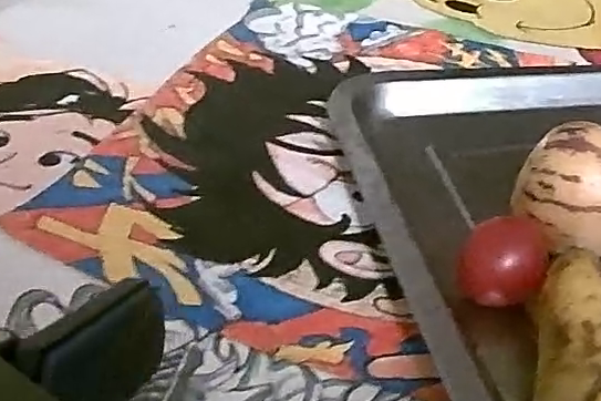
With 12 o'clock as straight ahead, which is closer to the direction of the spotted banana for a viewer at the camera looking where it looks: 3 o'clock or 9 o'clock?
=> 3 o'clock
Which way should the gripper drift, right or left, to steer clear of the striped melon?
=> left
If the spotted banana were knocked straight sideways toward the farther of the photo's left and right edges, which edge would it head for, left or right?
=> left
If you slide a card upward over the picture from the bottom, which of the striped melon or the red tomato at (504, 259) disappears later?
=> the striped melon
